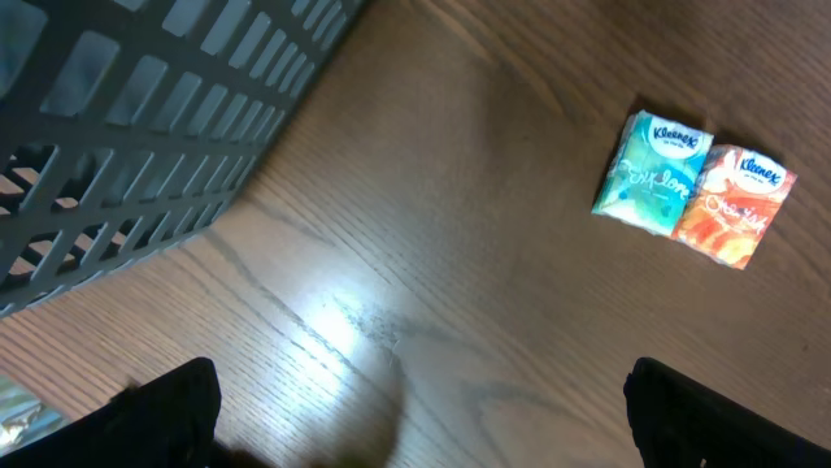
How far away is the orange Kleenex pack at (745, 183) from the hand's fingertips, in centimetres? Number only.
29
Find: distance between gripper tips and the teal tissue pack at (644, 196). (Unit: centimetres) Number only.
25
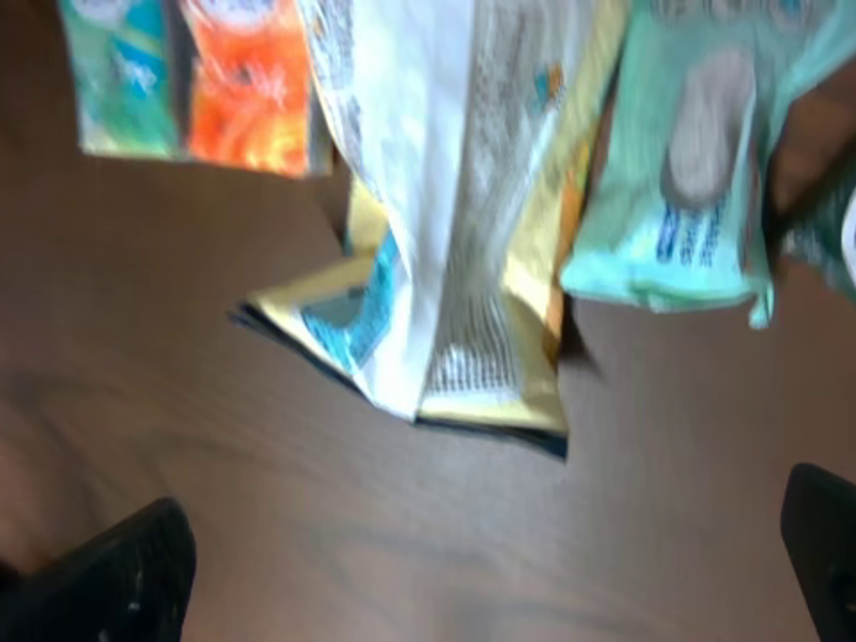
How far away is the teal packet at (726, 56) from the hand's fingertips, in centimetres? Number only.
14
